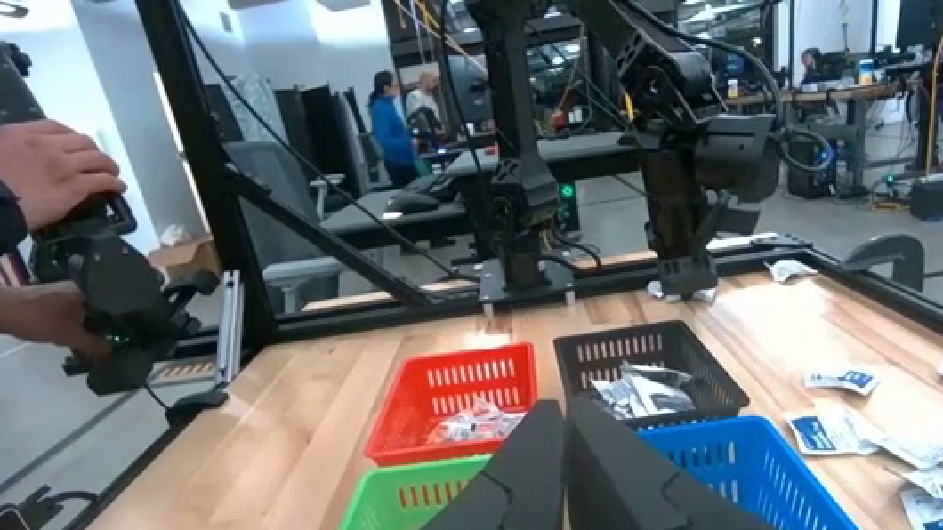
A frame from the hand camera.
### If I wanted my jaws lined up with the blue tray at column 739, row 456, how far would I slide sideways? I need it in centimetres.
right 12.0

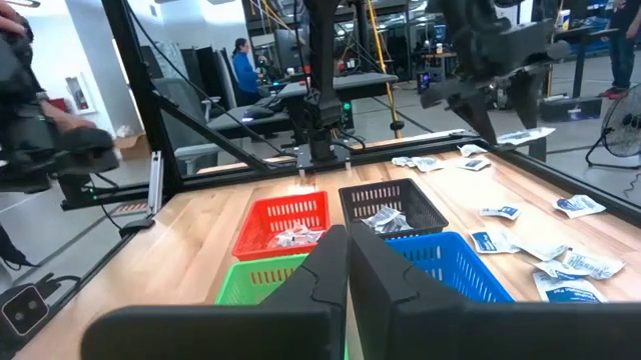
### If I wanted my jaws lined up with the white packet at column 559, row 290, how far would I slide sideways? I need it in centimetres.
right 21.8

